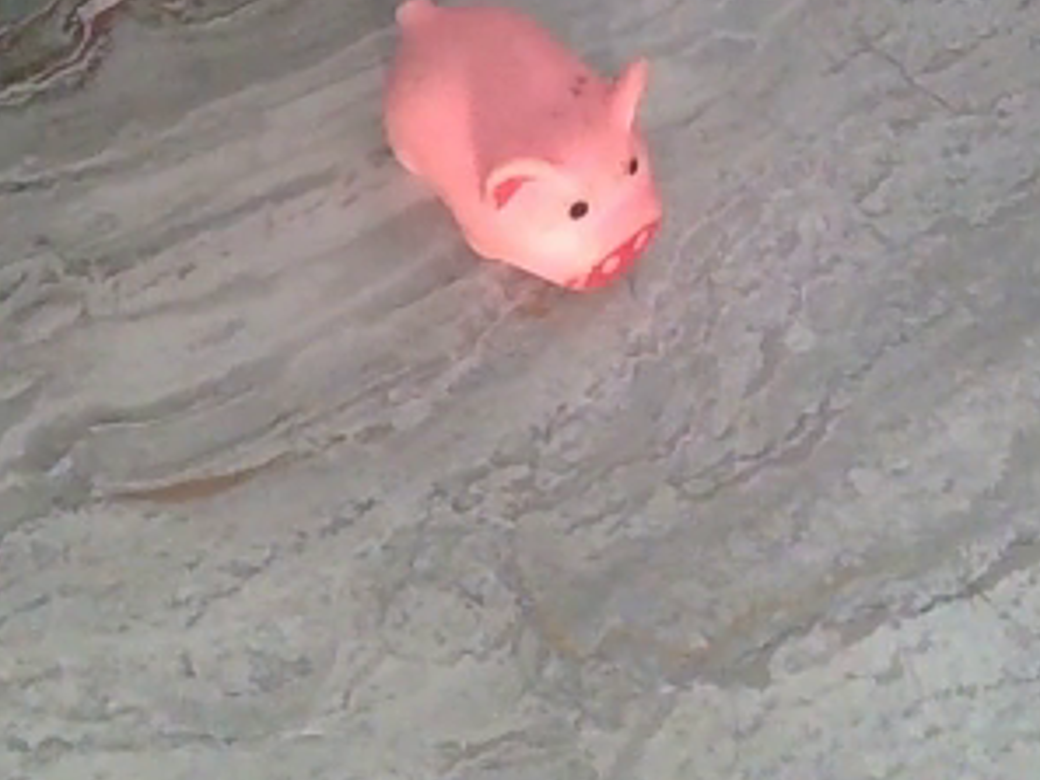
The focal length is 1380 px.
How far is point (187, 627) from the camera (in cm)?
18.8
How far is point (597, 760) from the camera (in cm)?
18.4
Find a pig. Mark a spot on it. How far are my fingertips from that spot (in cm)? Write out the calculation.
Where the fingertips would meet: pixel (502, 721), depth ≈ 9.3 cm
Pig: pixel (523, 141), depth ≈ 19.8 cm
Ahead = object depth - fingertip depth = 19.8 - 9.3 = 10.5 cm
Right of the fingertips ≈ 0.5 cm
Down from the fingertips ≈ -4.4 cm
Total distance = sqrt(ahead^2 + right^2 + down^2) = sqrt(10.5^2 + 0.5^2 + (-4.4)^2) = 11.4 cm
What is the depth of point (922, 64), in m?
0.240
